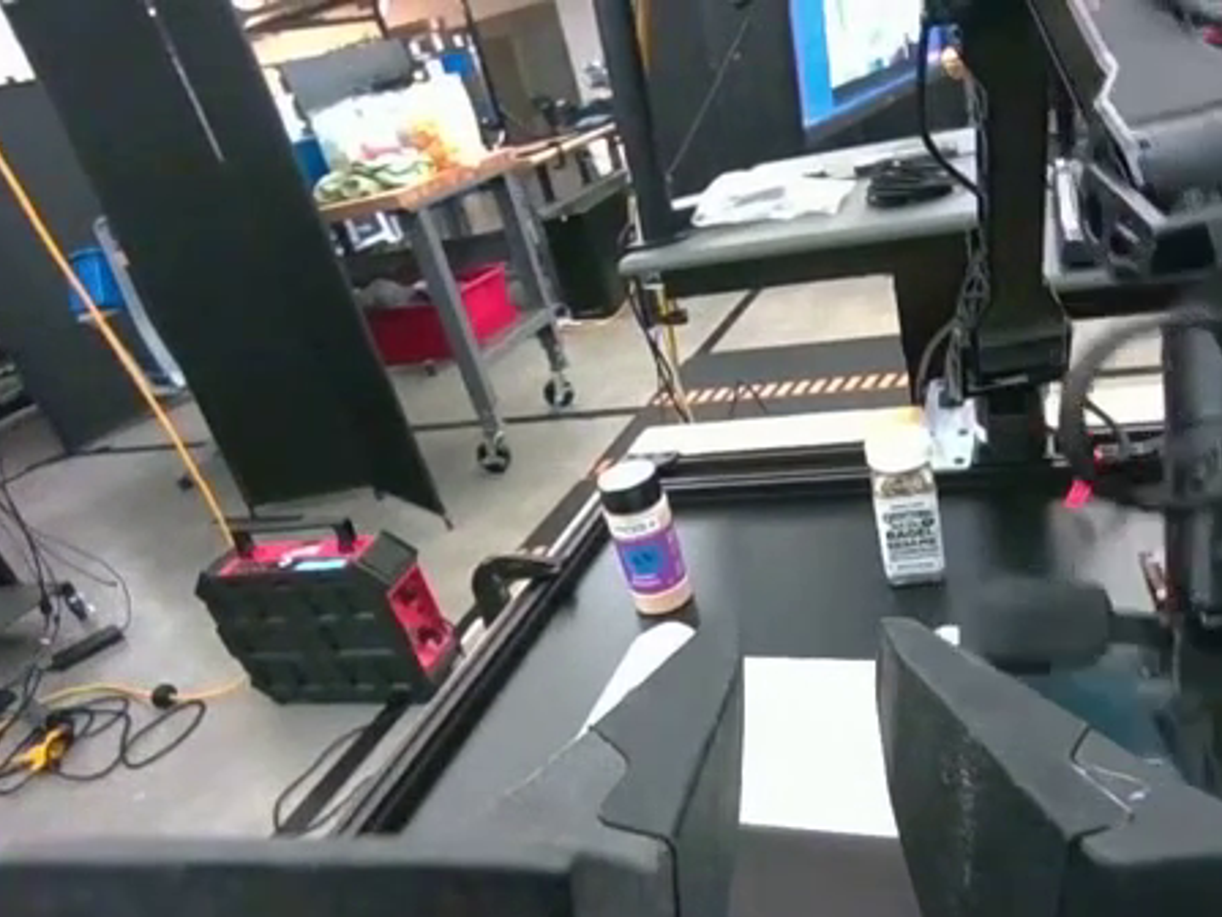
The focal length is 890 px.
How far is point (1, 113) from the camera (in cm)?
357.4
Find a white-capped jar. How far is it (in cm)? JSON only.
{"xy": [896, 448], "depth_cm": 61.2}
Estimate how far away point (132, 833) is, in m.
1.929
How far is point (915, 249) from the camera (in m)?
1.013
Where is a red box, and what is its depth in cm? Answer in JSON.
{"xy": [410, 339], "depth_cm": 325.7}
